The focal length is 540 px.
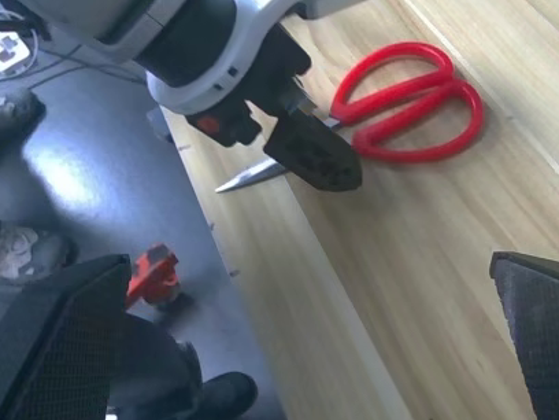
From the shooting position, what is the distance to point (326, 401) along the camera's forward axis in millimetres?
255

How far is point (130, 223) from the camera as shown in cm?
114.0

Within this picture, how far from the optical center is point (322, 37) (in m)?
0.380

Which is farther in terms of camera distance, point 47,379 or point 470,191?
point 470,191

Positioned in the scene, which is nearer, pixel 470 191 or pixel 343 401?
pixel 343 401

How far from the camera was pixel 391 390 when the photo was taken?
25.4 cm

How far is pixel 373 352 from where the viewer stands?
0.865ft

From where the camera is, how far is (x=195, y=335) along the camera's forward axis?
3.290ft

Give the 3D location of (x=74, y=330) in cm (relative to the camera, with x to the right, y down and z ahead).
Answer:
(-2.9, 1.7, 7.5)

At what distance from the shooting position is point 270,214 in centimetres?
31.2

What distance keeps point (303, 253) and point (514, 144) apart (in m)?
0.135

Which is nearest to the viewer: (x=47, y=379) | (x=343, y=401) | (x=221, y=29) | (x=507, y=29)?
(x=47, y=379)

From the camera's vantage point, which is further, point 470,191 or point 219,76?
point 470,191

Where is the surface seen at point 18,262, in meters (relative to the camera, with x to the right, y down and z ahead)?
(-0.508, 0.103, 1.024)

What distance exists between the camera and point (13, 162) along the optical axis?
1.257 m

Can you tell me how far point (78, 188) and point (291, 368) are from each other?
104.9 cm

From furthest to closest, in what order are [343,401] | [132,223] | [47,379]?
[132,223] → [343,401] → [47,379]

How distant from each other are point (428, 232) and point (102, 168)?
105.9 centimetres

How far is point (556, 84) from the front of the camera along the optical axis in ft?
1.072

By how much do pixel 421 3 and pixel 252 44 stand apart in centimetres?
20.9

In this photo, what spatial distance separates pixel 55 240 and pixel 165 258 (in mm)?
288

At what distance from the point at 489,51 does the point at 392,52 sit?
2.38 inches

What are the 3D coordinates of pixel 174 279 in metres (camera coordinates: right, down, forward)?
(-0.189, 0.125, 0.964)
